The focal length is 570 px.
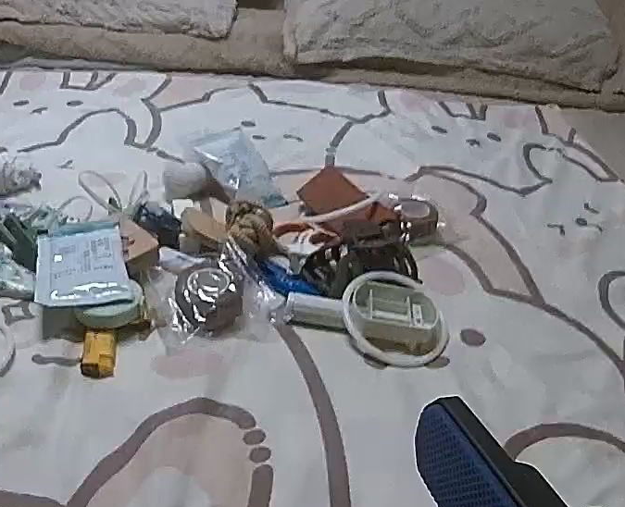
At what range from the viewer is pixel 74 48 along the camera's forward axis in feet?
2.94

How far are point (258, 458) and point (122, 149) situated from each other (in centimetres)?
43.6

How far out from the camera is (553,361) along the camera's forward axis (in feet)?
1.30

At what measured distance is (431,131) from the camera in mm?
776

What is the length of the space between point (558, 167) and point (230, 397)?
0.57m

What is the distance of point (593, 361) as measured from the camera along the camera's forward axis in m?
0.40

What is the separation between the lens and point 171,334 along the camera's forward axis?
1.236 ft

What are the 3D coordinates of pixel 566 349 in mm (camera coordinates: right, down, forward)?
(200, 73, 410)

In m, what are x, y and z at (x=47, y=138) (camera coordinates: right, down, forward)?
(-0.318, -0.142, 0.632)

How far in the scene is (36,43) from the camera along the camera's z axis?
87.7 cm

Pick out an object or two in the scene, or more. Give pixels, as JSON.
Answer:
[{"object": "round white mirror", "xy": [393, 320]}]

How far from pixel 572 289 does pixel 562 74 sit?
0.65m

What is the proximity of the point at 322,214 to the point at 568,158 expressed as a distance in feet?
1.43

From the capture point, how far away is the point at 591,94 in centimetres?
97.1

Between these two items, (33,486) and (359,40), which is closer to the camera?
(33,486)

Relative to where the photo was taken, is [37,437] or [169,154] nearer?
[37,437]

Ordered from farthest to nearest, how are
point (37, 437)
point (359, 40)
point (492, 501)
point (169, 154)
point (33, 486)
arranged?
point (359, 40) > point (169, 154) > point (37, 437) > point (33, 486) > point (492, 501)

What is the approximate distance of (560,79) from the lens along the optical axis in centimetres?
97.1
